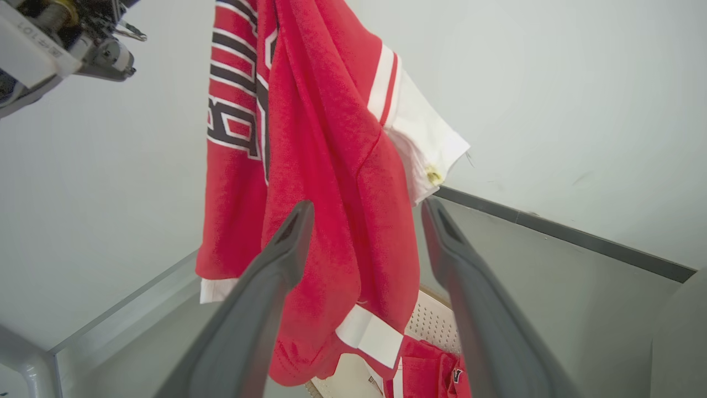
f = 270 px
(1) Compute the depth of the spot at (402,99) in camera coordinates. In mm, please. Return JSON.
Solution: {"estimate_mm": 154}
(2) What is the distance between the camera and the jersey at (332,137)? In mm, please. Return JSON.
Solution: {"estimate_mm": 142}
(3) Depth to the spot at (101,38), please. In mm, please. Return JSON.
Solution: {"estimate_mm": 164}
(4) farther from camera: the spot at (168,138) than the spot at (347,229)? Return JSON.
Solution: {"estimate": true}
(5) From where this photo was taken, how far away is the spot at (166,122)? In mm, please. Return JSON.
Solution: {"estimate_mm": 578}
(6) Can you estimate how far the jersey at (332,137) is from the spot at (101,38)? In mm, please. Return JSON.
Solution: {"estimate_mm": 167}
